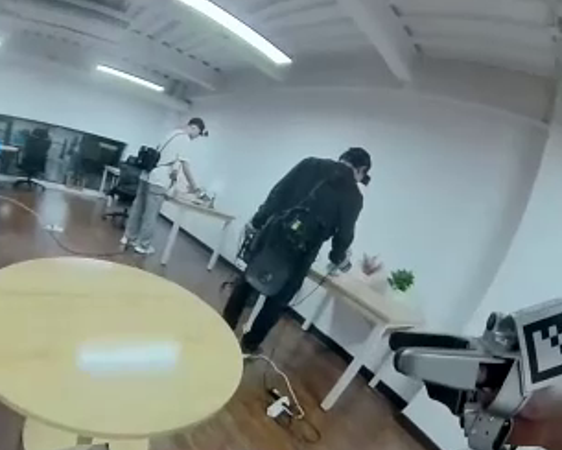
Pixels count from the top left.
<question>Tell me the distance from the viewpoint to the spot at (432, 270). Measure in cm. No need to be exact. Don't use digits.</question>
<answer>two hundred thirty-eight centimetres</answer>
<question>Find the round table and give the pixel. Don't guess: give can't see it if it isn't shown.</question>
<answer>(96, 343)</answer>
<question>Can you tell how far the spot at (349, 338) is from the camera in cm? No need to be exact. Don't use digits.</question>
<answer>two hundred sixty-eight centimetres</answer>
